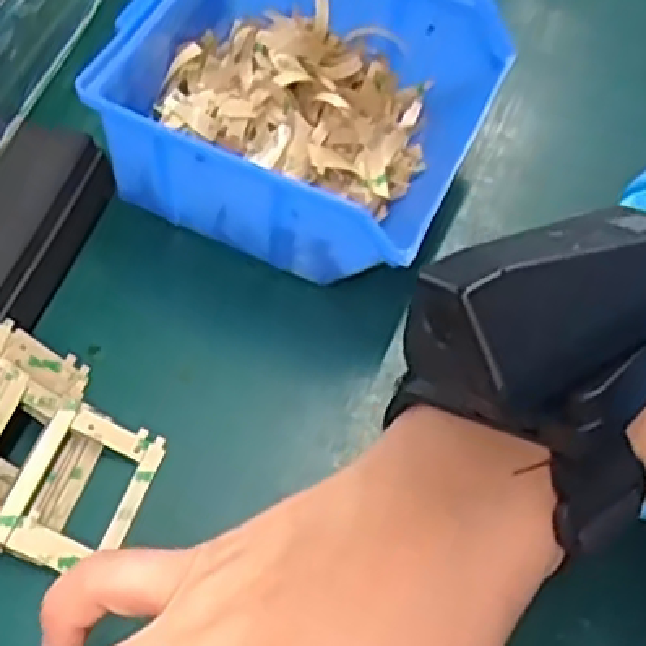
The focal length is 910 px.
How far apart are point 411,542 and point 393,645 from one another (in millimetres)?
24

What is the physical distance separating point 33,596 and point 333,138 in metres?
0.198

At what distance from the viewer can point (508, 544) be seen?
221mm

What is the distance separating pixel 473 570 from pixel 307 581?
40 mm

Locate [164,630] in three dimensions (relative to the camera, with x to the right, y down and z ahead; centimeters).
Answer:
(-4.0, 7.7, 22.7)

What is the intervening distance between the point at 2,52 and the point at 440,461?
247mm

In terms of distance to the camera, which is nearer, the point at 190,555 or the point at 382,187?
the point at 190,555

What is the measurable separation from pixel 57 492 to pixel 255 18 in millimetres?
222

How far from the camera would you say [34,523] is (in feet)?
0.957

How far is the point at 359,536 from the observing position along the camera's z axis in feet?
0.743

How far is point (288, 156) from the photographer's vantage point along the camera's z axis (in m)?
0.351

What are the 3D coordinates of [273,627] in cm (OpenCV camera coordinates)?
(-1.2, 7.3, 21.8)

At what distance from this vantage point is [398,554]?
22.2cm

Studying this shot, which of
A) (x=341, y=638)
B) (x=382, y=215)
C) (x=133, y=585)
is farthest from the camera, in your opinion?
(x=382, y=215)

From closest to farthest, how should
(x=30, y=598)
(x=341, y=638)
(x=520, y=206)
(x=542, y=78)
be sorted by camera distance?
(x=341, y=638) < (x=30, y=598) < (x=520, y=206) < (x=542, y=78)

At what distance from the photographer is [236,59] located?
36.3 cm

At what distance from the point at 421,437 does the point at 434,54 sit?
20.8 centimetres

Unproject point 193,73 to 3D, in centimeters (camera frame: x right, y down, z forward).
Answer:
(-5.1, -9.8, 35.5)

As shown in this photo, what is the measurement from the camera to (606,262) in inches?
7.76

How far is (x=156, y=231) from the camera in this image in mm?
367

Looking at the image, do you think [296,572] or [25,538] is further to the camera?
[25,538]

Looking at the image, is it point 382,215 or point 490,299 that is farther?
point 382,215

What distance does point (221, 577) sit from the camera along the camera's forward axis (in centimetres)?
23.4
